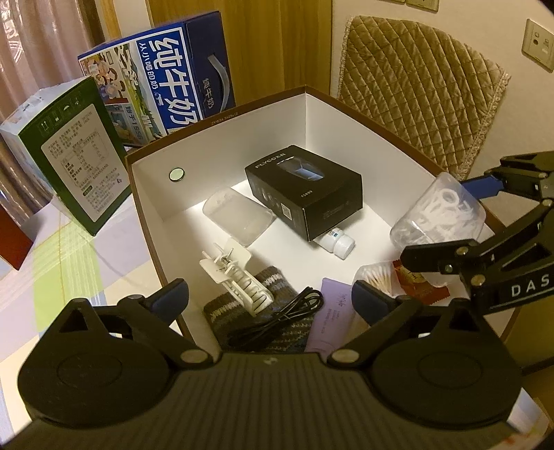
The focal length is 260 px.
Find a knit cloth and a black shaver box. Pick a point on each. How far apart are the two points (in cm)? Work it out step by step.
Knit cloth: at (242, 311), depth ≈ 22.8 cm
Black shaver box: at (305, 194), depth ≈ 24.5 cm
Offset in the image plane ≈ 12.4 cm
Depth offset = 24.5 - 22.8 = 1.7 cm
Distance = sqrt(offset in the image plane^2 + depth offset^2) = sqrt(12.4^2 + 1.7^2) = 12.5 cm
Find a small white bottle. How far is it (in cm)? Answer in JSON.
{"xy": [338, 243], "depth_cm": 26.7}
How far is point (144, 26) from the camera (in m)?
0.352
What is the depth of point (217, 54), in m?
0.312
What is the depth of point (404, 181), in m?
0.244
